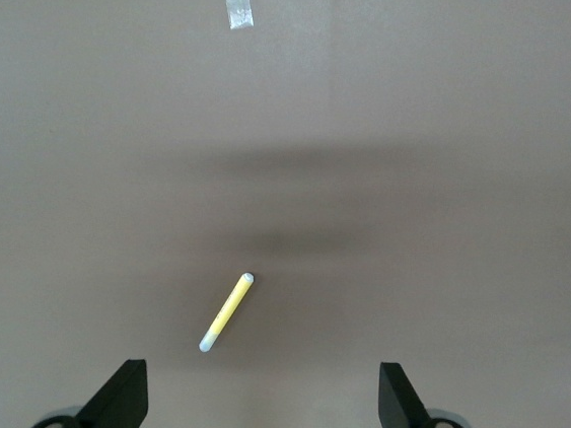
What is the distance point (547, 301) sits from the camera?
1.592 ft

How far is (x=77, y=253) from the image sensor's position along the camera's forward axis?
0.500m

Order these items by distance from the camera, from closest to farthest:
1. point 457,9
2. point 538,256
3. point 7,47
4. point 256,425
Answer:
point 457,9
point 7,47
point 538,256
point 256,425

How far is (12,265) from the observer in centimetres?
51.1

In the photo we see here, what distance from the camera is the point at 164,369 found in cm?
55.5

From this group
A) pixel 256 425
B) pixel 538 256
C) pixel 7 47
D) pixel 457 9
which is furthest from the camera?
pixel 256 425

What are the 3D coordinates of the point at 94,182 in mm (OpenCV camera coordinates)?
(-226, -38, 468)

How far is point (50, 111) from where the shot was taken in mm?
442

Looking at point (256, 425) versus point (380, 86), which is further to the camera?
point (256, 425)

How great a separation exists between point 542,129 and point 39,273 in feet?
2.068

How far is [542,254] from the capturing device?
0.465 m

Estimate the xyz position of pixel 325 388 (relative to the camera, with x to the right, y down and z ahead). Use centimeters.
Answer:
(5.6, 24.8, 55.1)

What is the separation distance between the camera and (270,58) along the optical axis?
1.349 feet

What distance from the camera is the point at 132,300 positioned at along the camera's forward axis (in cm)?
52.0

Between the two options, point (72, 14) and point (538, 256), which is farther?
point (538, 256)

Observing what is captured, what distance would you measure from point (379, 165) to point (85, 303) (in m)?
0.422

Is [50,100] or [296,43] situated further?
[50,100]

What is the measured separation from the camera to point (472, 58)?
15.73 inches

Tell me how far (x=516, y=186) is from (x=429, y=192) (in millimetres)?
97

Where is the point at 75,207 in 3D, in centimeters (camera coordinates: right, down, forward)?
(-25.6, -0.8, 47.9)

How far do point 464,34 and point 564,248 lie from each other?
0.913 ft

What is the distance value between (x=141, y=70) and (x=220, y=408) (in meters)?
0.470

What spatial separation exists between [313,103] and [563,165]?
285 millimetres
